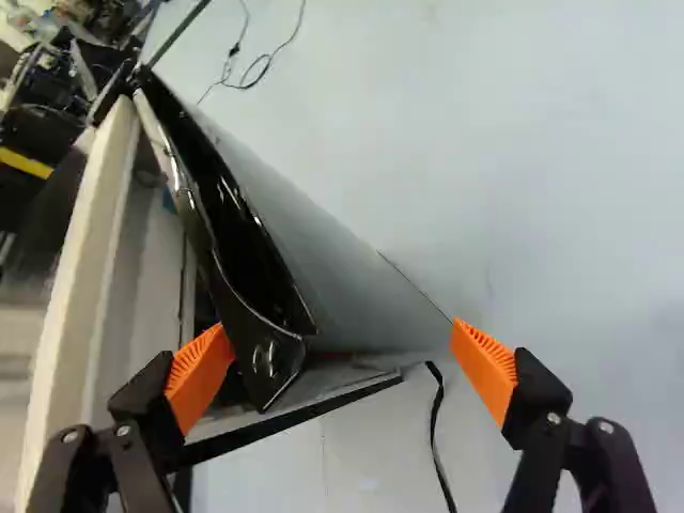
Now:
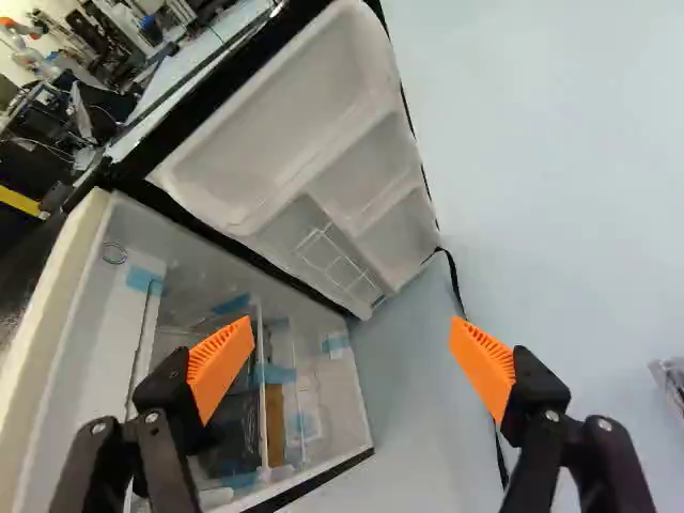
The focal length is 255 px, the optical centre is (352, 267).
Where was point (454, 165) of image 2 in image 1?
[489, 89]
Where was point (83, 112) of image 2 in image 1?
[87, 72]
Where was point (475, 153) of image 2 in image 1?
[513, 73]
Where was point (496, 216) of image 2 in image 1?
[536, 143]
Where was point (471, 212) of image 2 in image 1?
[508, 141]
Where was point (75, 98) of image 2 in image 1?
[76, 58]
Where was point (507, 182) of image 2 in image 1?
[550, 104]
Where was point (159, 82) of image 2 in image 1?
[158, 33]
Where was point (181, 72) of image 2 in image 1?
[178, 17]
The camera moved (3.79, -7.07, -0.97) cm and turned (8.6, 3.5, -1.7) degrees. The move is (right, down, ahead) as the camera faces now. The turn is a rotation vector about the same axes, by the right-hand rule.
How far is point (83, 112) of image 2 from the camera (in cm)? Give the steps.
Same point in image 1: (87, 72)
Lens distortion: too large to triangulate
Estimated depth ≈ 356.6 cm
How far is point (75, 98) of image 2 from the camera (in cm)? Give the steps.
Same point in image 1: (76, 58)
Lens distortion: too large to triangulate
Estimated depth ≈ 349.8 cm
